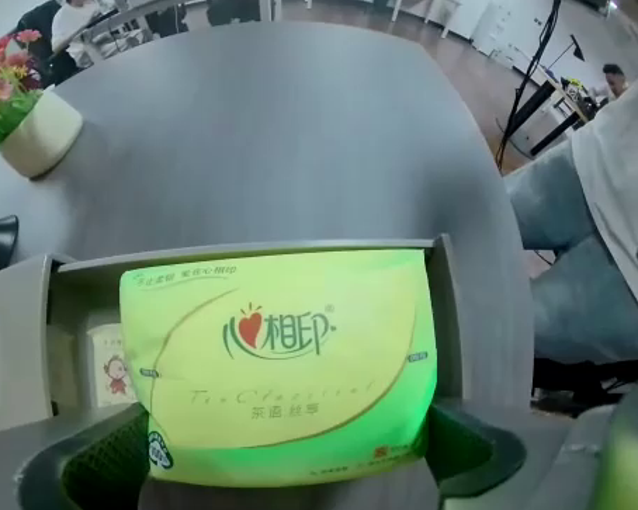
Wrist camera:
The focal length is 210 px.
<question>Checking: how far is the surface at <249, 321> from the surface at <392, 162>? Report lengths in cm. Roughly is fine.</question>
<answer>About 19 cm, straight-line.</answer>
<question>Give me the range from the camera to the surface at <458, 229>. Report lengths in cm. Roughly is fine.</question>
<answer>Roughly 18 cm from the viewpoint.</answer>
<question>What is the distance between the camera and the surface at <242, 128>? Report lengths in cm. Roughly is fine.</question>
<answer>I'd estimate 18 cm.</answer>
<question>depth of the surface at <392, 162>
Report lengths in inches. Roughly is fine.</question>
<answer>Close to 7 in.</answer>
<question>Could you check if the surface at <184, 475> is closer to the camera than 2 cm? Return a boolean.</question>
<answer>false</answer>
